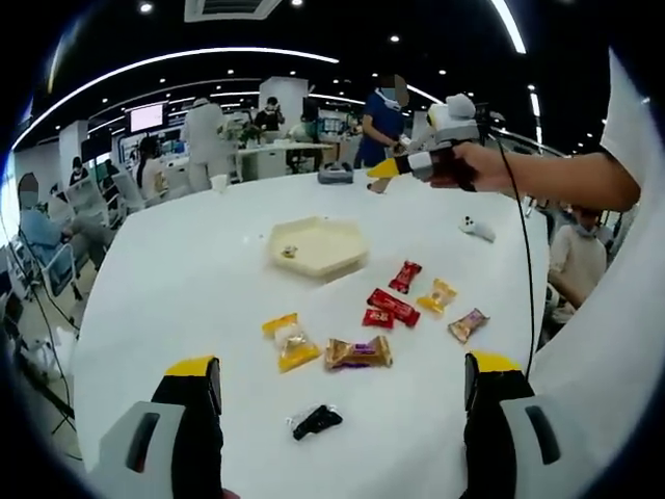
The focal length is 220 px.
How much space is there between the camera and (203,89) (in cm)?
381.8

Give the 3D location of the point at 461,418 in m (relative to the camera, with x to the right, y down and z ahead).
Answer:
(0.145, 0.192, 0.175)

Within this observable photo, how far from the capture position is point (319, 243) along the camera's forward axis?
48.4 cm

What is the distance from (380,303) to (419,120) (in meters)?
6.322

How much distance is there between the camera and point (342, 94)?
510.1 cm

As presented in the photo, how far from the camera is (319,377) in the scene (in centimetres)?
23.0

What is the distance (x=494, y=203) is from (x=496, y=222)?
0.455 m

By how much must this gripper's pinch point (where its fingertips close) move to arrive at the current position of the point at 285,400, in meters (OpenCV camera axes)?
(-0.056, 0.110, 0.075)

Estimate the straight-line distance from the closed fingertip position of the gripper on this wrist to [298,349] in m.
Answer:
0.149

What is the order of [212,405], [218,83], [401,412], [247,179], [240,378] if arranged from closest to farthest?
[212,405] → [401,412] → [240,378] → [247,179] → [218,83]

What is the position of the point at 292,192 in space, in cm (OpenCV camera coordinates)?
(-17.9, -24.2, 81.9)

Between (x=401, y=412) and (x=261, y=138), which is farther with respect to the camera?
(x=261, y=138)

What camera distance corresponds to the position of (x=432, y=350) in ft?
0.870

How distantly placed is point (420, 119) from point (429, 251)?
6107 millimetres

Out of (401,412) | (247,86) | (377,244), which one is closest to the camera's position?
(401,412)

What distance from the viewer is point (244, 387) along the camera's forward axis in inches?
8.09

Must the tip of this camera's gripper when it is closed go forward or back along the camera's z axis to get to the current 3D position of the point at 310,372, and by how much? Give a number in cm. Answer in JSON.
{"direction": "forward", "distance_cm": 11.1}

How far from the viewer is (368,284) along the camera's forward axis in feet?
1.261

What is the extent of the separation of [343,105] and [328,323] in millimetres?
6661

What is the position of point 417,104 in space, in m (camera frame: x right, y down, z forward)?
(2.173, -4.166, 4.764)

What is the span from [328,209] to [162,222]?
0.575 meters

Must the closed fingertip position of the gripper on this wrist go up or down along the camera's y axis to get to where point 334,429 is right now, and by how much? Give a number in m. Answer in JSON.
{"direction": "down", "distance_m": 0.129}

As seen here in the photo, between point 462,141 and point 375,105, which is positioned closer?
point 462,141

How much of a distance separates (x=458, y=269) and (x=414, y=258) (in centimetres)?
10.8

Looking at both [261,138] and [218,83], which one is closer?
[261,138]

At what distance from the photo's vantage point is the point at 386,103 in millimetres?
1342

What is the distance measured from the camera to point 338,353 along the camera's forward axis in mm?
243
